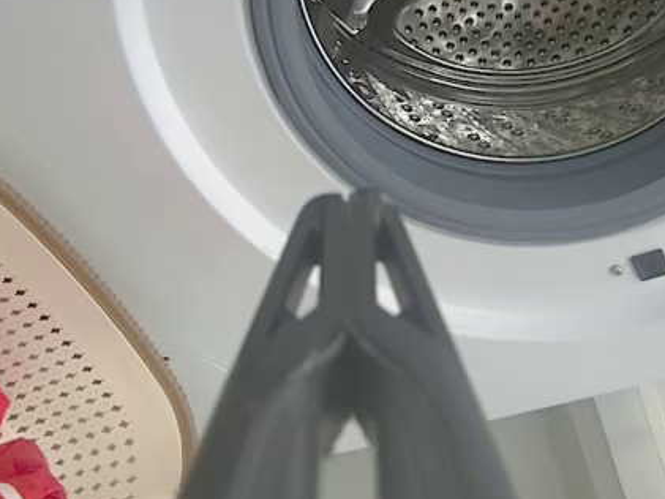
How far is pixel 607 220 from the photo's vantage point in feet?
1.724

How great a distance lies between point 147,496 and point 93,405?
8.2 centimetres

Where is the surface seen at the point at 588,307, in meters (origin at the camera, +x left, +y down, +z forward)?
(-0.187, 0.042, 0.571)

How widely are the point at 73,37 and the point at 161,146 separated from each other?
0.297 ft

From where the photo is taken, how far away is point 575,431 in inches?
76.87

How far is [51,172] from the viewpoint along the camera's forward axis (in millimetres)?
563

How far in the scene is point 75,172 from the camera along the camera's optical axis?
1.833 ft

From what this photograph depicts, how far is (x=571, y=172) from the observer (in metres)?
0.540

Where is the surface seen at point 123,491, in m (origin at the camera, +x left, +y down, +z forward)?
(0.151, 0.175, 0.588)

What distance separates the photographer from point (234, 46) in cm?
49.3

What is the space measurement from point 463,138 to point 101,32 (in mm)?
265

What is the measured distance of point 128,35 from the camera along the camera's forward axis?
19.00 inches

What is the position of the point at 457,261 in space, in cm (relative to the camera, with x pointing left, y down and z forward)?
(-9.0, 0.9, 56.9)

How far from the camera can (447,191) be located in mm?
545

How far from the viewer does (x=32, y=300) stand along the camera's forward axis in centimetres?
56.4
